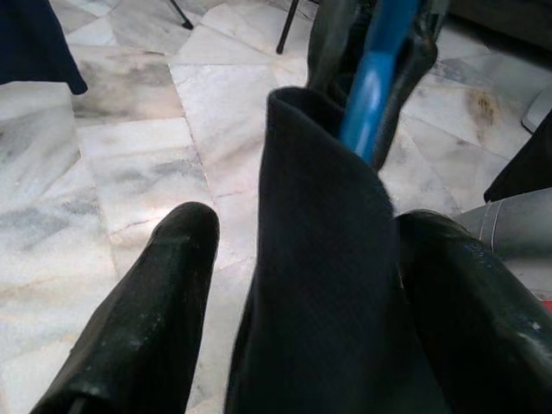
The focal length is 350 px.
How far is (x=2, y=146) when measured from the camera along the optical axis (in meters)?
0.954

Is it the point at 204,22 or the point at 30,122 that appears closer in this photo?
the point at 30,122

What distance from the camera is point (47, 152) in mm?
955

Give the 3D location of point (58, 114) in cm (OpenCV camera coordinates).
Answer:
(-64.5, -27.5, 101.7)

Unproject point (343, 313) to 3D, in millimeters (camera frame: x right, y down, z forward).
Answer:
(13, 21, 69)

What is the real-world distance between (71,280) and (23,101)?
60.0 cm

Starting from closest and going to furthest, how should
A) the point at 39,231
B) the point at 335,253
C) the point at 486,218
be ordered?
the point at 335,253 → the point at 486,218 → the point at 39,231

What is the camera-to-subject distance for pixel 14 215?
0.868 meters

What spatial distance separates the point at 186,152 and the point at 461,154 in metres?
0.824

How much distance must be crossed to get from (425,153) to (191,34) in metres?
0.887

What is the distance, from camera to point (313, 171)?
73mm

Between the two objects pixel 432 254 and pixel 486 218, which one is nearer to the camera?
pixel 432 254

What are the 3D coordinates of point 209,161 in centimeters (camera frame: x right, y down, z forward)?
(-19.6, -13.0, 98.4)

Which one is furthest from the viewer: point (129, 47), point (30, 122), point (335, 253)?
point (129, 47)

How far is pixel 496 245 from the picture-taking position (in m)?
0.320

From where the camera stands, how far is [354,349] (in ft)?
0.227

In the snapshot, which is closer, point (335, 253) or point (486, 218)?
point (335, 253)

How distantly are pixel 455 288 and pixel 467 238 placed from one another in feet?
0.044

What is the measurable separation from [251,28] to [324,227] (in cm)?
136.4

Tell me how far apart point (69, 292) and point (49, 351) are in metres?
0.124

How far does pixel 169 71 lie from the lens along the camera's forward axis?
1130 mm

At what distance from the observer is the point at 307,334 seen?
0.233 ft

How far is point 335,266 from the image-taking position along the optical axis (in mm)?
69
